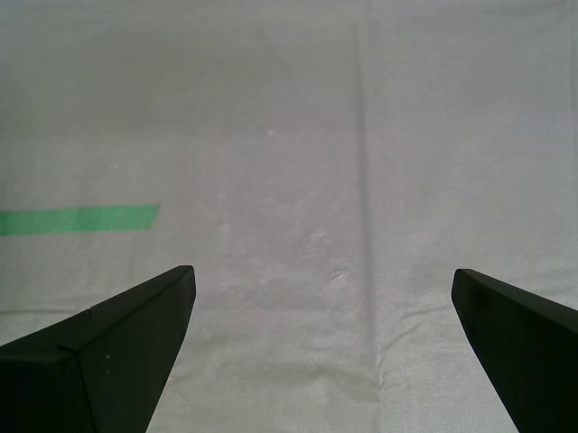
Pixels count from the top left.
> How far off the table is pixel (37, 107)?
approximately 0 millimeters
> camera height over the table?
approximately 271 millimeters
